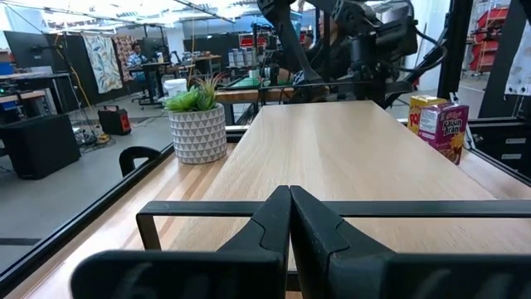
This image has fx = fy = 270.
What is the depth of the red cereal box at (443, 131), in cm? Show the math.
True size ~ 8.4 cm
Endpoints: (419, 128), (464, 135)
Apparent size = sqrt((464 - 419)**2 + (135 - 128)**2) = 46 px
Depth = focal length * true size / apparent size = 270 * 8.4 / 46 = 49.3 cm
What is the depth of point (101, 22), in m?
4.642
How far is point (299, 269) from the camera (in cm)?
8.6
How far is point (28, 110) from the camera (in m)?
3.428
